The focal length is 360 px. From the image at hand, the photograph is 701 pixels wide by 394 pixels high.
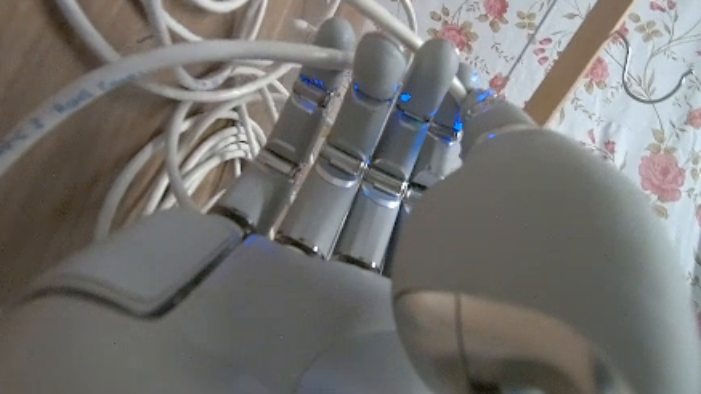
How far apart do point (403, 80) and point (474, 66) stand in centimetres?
61.2

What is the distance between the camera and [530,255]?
4.9cm

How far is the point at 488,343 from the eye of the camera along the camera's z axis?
1.95 inches

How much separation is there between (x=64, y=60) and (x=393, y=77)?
10.9cm

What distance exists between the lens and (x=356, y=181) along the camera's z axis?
0.121 meters

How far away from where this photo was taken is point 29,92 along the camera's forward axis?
0.115 meters

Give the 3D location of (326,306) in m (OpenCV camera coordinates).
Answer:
(-0.004, 0.019, 0.066)

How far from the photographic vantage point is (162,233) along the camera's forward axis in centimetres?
7.3

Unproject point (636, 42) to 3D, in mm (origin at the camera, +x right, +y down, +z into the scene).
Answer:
(555, -278, 654)

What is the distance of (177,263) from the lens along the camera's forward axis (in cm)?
6.7

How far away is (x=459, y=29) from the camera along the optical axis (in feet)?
2.174

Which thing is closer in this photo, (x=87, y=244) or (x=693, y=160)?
(x=87, y=244)

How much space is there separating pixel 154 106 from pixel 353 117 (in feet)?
0.365

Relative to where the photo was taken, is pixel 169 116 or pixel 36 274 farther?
pixel 169 116

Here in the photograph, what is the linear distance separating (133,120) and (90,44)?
0.042m

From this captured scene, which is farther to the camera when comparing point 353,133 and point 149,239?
point 353,133

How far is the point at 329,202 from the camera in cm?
11.6

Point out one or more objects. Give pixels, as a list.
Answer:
- cable strands (153, 84)
